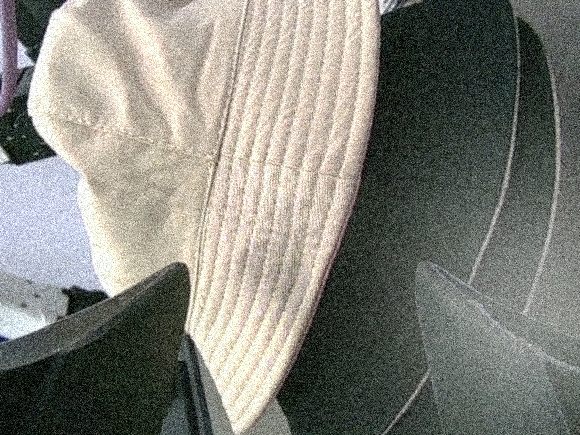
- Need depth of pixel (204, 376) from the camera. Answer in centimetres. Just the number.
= 52.8
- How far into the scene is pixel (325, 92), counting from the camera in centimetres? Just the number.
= 16.3
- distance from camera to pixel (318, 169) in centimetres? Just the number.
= 15.9
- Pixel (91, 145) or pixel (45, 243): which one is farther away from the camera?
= pixel (45, 243)
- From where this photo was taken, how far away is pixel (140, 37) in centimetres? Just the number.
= 18.4
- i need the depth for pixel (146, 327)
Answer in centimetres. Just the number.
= 10.8
